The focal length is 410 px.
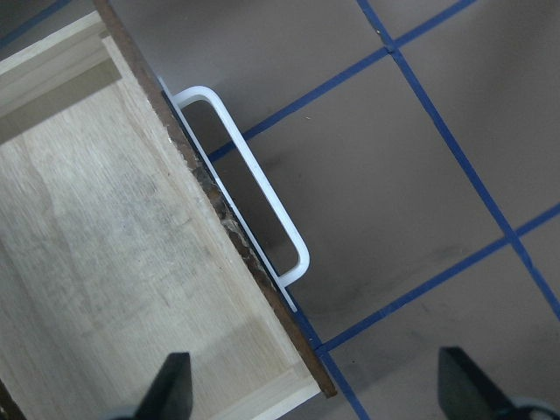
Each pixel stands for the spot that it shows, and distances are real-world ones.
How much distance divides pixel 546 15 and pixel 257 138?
331 mm

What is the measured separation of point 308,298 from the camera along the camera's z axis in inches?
17.44

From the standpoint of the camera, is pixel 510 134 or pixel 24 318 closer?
pixel 24 318

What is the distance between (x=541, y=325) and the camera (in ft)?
1.412

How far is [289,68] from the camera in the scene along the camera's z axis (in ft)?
1.446

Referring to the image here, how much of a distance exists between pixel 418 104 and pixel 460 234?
146 mm

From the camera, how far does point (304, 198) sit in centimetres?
44.2

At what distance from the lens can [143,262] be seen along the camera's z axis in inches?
13.10

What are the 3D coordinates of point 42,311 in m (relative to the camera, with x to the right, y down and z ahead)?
(-0.192, 0.080, 0.327)

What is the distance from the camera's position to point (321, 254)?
442 mm

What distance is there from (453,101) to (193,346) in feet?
1.170

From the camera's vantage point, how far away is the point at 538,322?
1.412 feet

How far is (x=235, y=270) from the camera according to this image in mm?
337

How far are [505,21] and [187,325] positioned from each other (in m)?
0.441

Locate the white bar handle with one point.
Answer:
(255, 187)

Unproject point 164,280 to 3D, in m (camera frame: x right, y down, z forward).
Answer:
(-0.095, 0.056, 0.333)

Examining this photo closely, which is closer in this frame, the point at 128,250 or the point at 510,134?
the point at 128,250
